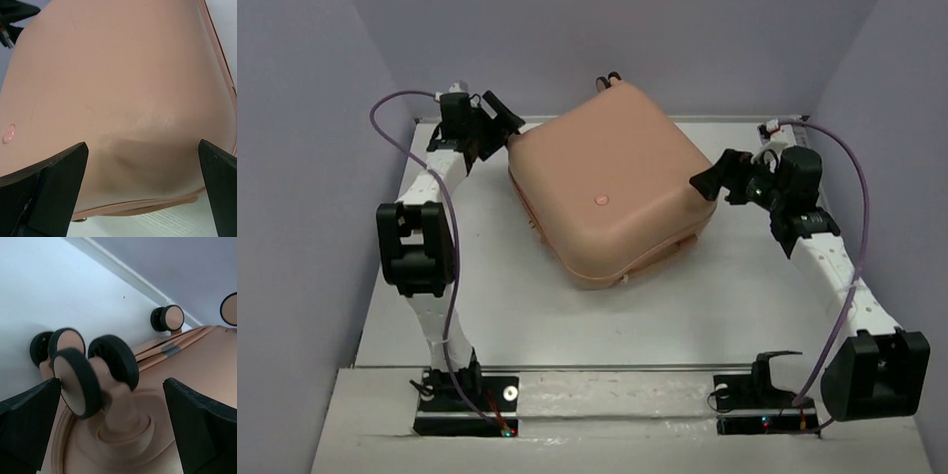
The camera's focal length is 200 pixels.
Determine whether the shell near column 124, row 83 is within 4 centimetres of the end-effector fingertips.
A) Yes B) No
B
